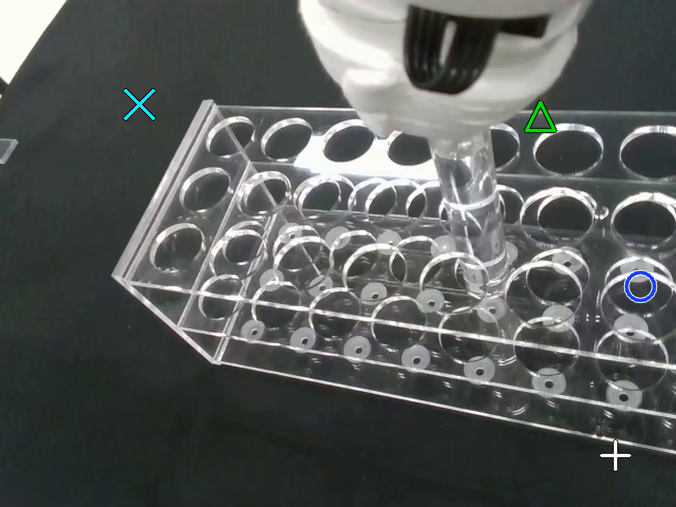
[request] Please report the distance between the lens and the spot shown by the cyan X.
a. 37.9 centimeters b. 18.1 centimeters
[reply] a. 37.9 centimeters
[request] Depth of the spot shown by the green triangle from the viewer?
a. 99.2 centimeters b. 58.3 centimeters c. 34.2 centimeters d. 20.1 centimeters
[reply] d. 20.1 centimeters
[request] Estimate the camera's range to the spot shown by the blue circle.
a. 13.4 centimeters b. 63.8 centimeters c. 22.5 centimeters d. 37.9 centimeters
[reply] c. 22.5 centimeters
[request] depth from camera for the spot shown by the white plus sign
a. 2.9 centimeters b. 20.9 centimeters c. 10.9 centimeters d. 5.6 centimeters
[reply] b. 20.9 centimeters
